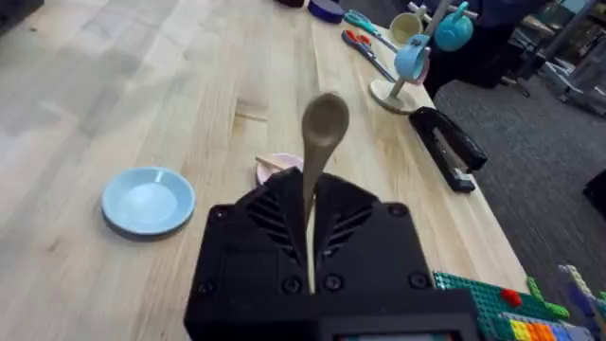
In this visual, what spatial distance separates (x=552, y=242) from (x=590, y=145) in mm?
2141

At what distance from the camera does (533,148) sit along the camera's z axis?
2.83 m

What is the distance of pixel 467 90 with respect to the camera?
3.25 meters

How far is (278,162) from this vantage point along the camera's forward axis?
424mm

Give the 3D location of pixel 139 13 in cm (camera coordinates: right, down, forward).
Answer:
(-28.6, -26.0, 59.1)

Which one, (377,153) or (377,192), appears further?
(377,153)

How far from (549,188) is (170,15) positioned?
2669mm

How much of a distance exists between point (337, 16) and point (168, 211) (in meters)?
0.77

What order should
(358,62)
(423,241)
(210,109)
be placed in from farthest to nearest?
(358,62), (210,109), (423,241)

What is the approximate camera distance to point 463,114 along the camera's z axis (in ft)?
9.16

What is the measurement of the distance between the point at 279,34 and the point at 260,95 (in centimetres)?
27.4

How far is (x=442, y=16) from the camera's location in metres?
0.59

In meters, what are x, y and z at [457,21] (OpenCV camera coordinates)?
(0.253, -0.243, 0.582)

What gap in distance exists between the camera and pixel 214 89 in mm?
509

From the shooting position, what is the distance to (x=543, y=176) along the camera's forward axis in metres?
2.52

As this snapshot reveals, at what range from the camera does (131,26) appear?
1.802ft

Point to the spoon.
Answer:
(316, 170)

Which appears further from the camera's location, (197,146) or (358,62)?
(358,62)
